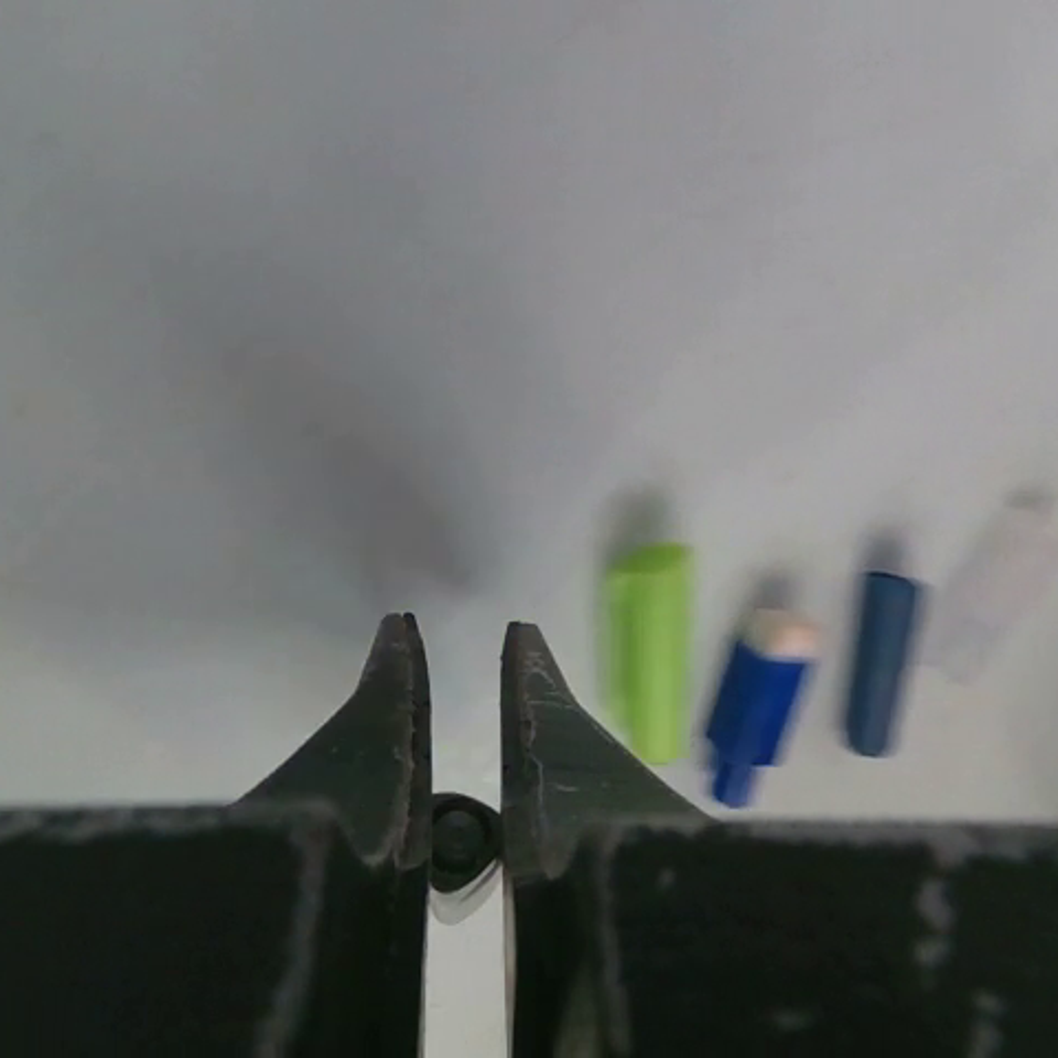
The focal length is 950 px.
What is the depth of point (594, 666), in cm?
17.4
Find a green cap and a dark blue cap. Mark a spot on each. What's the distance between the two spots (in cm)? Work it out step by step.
Green cap: at (649, 649), depth ≈ 16.5 cm
Dark blue cap: at (882, 657), depth ≈ 19.5 cm
Offset in the image plane ≈ 5.4 cm
Depth offset = 19.5 − 16.5 = 3.0 cm
Straight-line distance = √(offset in the image plane² + depth offset²) = √(5.4² + 3.0²) = 6.2 cm
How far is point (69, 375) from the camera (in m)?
0.122
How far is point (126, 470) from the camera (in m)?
0.129
